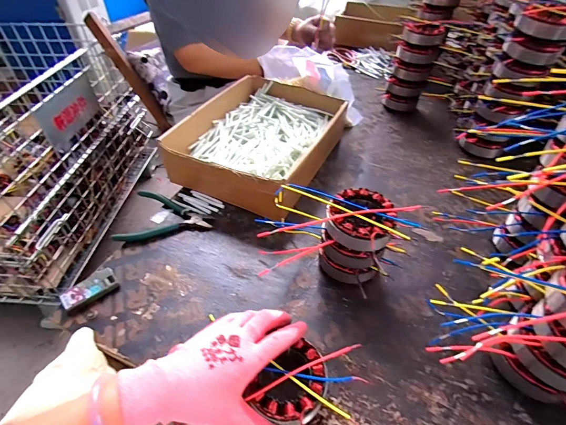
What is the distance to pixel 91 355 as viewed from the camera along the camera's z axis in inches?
14.45

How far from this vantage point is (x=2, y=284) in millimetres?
924

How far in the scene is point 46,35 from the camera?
3.693ft

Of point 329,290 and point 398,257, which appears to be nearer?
point 329,290

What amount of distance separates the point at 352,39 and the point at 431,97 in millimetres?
450

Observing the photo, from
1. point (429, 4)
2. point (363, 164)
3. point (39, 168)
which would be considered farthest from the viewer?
point (39, 168)

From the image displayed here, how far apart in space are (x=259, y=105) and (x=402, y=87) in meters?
0.35

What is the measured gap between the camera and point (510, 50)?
56.6 cm

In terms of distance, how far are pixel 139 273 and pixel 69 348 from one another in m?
0.12

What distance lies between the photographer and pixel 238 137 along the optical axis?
25.25 inches

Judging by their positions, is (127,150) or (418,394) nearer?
(418,394)

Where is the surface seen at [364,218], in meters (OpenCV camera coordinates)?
(0.097, 0.007, 0.391)

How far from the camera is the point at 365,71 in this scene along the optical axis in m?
0.99

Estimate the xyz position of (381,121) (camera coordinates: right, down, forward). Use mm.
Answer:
(239, -223, 795)

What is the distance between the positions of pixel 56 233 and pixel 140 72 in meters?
0.55

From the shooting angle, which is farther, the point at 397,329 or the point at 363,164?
the point at 363,164

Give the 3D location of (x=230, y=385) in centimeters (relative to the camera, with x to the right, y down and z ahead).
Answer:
(-4.8, 15.8, 29.8)

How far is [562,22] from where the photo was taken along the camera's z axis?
1.695 ft

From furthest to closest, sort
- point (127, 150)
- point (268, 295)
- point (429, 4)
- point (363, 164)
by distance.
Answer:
1. point (127, 150)
2. point (429, 4)
3. point (363, 164)
4. point (268, 295)

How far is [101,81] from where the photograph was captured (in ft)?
3.46

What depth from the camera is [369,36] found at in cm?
117.5

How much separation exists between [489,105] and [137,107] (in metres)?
1.15

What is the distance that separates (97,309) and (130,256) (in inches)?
3.30
